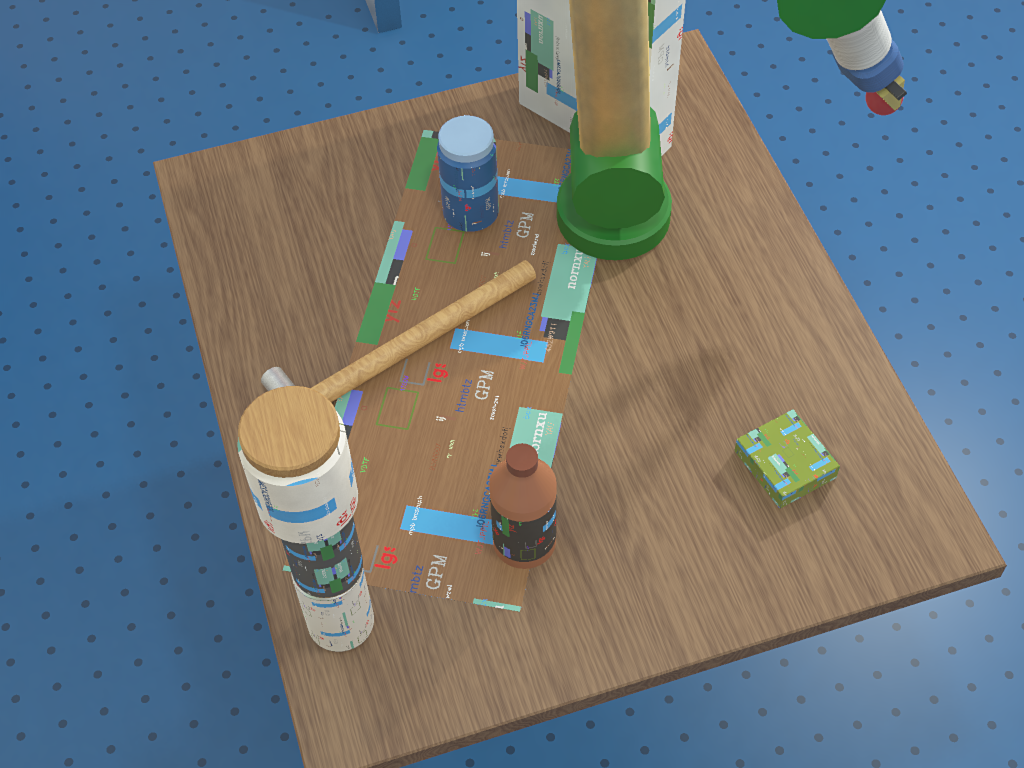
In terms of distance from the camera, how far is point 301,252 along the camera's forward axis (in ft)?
5.716

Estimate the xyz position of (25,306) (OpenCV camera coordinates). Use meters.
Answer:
(-0.827, -0.132, 2.511)

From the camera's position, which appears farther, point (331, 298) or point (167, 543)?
point (167, 543)

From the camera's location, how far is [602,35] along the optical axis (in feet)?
4.833

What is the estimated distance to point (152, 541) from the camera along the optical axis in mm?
2250

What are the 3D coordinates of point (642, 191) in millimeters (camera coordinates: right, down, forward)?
(145, -214, 1639)

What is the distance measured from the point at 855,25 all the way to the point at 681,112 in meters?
0.466

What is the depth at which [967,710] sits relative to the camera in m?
2.071

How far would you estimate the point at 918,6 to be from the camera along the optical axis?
2882 millimetres

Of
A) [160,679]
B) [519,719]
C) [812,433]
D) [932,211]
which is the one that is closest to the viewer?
[519,719]

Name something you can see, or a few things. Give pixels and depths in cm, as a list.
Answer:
- bottle (523, 508): 140.4 cm
- jar (468, 173): 166.3 cm

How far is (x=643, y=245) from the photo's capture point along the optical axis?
1.710 meters

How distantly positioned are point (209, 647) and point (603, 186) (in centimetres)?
96.1

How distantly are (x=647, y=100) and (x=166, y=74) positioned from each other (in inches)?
59.32

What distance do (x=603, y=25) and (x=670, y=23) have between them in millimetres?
196

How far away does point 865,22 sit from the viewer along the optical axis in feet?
4.601

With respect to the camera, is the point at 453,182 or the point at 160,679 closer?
the point at 453,182

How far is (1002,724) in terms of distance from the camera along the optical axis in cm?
205.8
